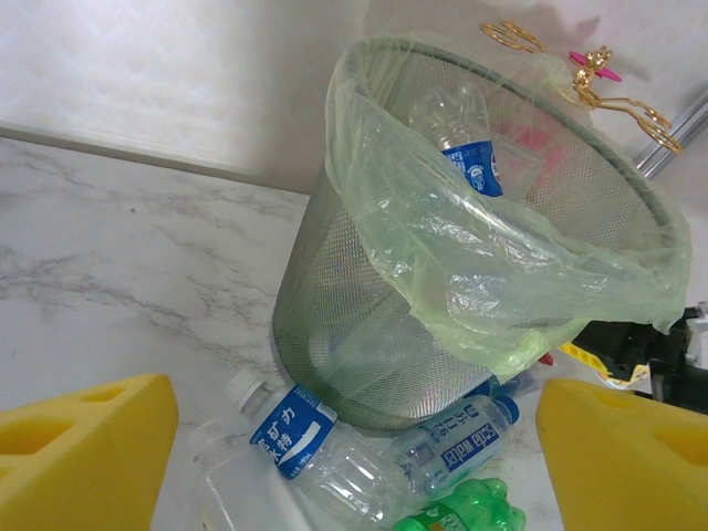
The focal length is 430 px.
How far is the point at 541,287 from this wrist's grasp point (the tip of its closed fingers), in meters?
0.145

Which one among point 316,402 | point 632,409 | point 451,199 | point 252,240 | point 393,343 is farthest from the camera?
point 252,240

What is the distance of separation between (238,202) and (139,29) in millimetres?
220

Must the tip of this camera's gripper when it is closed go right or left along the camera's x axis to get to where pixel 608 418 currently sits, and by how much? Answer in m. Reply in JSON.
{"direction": "right", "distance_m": 0.042}

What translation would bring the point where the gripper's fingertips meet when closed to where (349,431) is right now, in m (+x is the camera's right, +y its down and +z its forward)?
(-0.004, 0.109, 0.260)

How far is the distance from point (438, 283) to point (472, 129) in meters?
0.149

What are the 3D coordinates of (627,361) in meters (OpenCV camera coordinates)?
(0.231, 0.082, 0.360)

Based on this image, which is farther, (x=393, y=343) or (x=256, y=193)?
(x=256, y=193)

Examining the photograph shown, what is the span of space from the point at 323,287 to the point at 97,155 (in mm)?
410

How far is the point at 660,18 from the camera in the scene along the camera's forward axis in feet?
1.899

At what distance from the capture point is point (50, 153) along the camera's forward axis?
506 mm

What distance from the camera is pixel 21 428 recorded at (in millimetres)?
71

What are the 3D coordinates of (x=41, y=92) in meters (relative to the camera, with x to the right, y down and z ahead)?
(-0.355, -0.195, 0.489)

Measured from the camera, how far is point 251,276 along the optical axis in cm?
49.9

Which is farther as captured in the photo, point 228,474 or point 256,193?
point 256,193

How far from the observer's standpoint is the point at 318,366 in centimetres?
36.9

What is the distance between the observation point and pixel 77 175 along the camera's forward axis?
0.499 m

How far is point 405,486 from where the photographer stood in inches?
13.91

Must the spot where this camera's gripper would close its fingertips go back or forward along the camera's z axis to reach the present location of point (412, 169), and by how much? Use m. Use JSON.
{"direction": "forward", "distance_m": 0.120}

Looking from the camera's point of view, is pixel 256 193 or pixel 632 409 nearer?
pixel 632 409

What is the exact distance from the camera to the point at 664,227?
0.303m

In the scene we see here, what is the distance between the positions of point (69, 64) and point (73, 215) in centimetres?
16.9

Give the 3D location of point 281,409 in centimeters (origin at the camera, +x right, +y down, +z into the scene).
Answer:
(-5.5, 11.4, 33.7)

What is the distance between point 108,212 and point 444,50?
0.390m

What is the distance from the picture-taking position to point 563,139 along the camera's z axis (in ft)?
1.281

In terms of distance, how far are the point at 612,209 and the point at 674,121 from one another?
534mm

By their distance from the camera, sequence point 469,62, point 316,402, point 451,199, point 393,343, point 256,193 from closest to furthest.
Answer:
point 451,199, point 393,343, point 316,402, point 469,62, point 256,193
